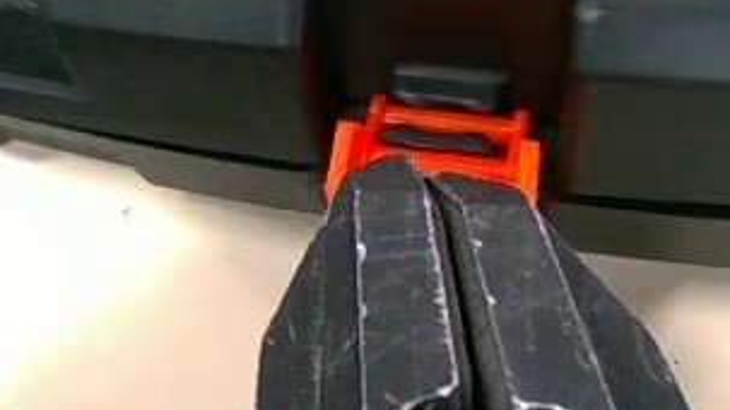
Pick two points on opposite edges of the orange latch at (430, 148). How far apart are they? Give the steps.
Physical size ≈ 2.8 cm
Endpoints: (333, 148), (538, 148)
Size in the image = 538 − 333 = 205 px
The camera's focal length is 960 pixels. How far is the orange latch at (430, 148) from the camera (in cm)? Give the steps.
Distance = focal length × physical size ÷ size in the image = 960 × 2.8 ÷ 205 = 13.1 cm
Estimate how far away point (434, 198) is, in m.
0.085
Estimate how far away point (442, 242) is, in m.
0.076
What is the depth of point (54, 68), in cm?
14.6
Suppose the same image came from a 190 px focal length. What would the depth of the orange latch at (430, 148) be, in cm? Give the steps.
Distance = focal length × physical size ÷ size in the image = 190 × 2.8 ÷ 205 = 2.6 cm
